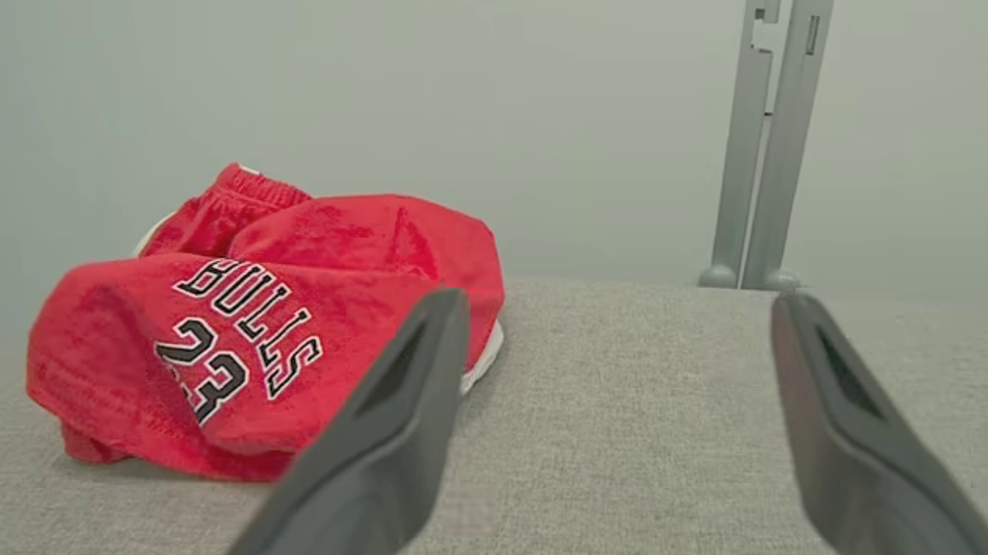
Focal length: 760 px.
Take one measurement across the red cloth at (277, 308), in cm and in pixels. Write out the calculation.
True size ≈ 19.2 cm
Endpoints: (63, 434), (446, 209)
Size in the image = √((446 − 63)² + (434 − 209)²) = 444 px
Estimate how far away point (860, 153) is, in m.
0.766
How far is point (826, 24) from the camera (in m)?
0.714
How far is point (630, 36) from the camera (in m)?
0.723
